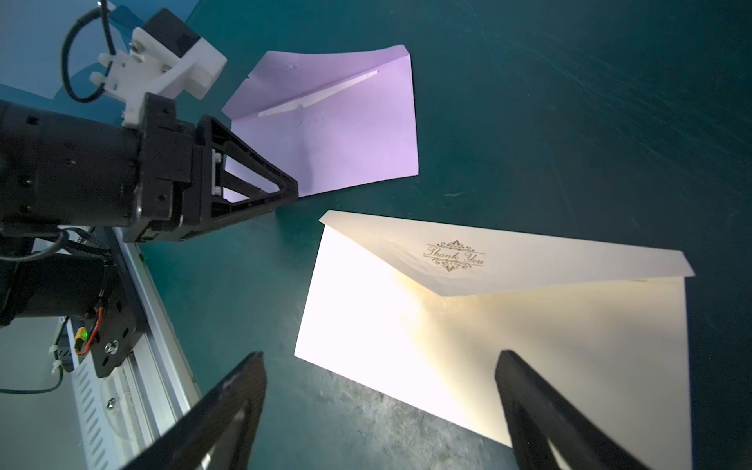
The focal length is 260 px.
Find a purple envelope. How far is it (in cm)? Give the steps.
Pixel: (322, 111)
Edge pixels: (314, 54), (324, 191)
Apparent span = √((324 - 314)² + (191 - 54)²) = 137 px
Real span ≈ 13.9 cm
Distance = focal length · real span / apparent span = 260 · 13.9 / 137 = 26.4 cm
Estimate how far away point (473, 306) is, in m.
0.17
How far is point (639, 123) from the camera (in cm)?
16.3
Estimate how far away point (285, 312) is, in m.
0.22
